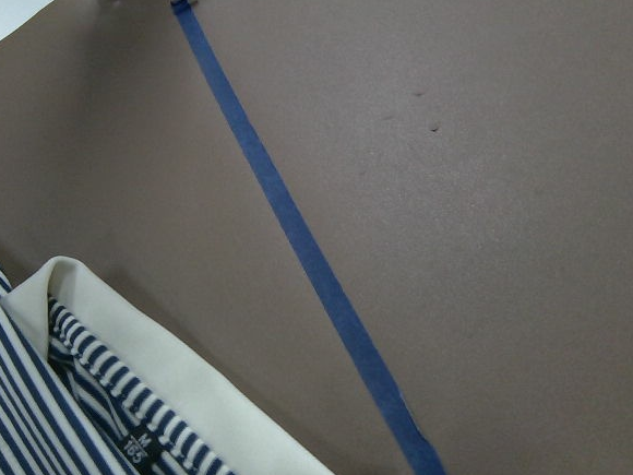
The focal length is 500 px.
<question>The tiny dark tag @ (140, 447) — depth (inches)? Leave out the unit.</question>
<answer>7.1</answer>
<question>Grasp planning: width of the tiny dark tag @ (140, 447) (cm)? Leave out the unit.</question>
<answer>1.3</answer>
